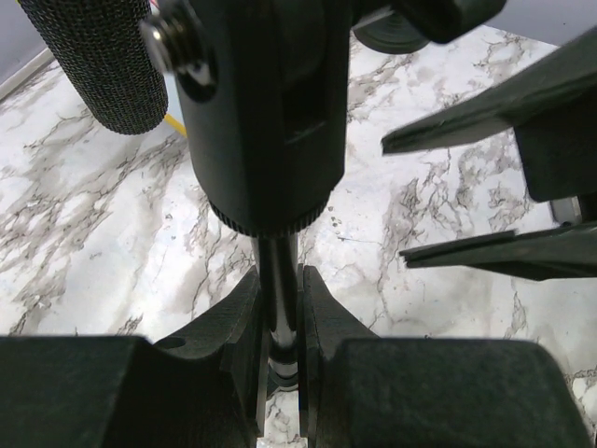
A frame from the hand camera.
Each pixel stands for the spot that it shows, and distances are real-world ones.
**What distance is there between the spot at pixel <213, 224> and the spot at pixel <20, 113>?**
29.9 centimetres

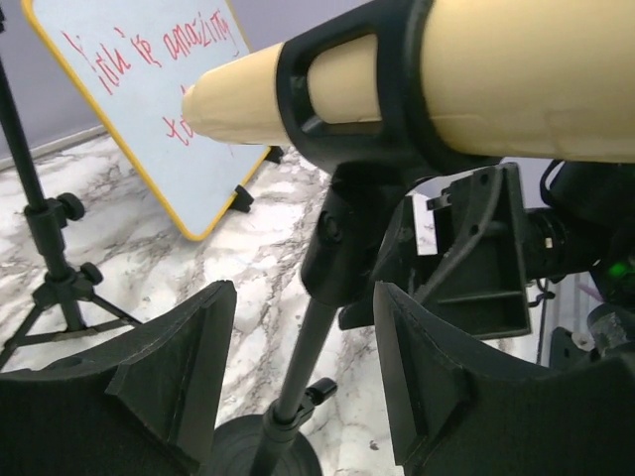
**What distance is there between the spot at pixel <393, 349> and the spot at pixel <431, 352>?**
3.5 centimetres

